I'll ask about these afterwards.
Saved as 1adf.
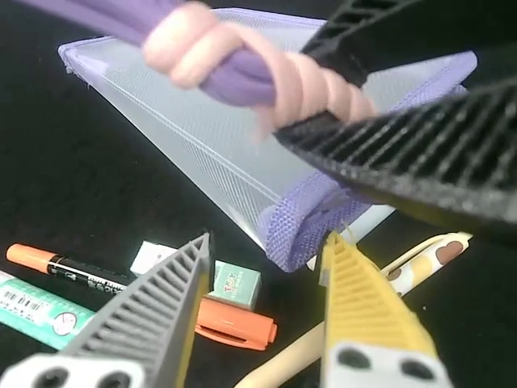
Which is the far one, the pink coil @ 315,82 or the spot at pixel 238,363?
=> It's the spot at pixel 238,363.
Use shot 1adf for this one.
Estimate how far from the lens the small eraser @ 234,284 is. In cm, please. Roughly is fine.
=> Estimated at 17 cm.
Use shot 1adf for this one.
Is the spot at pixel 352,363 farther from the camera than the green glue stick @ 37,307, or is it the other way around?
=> The green glue stick @ 37,307.
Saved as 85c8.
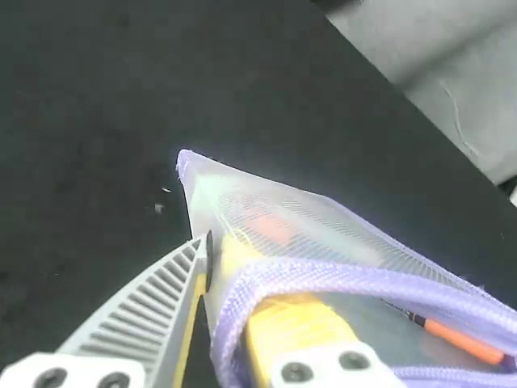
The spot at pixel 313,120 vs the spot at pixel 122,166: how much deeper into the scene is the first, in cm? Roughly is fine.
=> Around 5 cm deeper.
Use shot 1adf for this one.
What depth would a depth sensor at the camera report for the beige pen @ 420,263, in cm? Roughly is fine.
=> Looks like 17 cm.
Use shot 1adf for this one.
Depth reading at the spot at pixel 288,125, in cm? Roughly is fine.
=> It's about 8 cm away.
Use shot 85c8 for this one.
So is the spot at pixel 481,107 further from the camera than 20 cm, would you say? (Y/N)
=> Y
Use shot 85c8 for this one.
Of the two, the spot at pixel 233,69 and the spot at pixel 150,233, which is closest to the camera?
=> That's the spot at pixel 150,233.
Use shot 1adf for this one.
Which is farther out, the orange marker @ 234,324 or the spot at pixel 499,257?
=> It's the spot at pixel 499,257.
